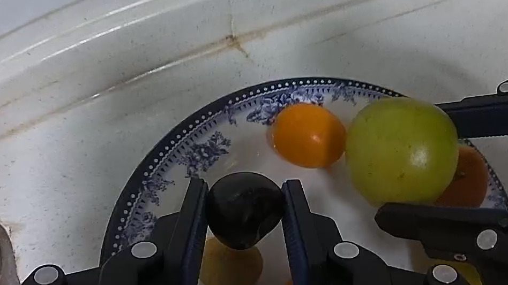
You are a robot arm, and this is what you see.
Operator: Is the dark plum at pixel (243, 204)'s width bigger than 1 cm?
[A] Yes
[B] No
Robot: A
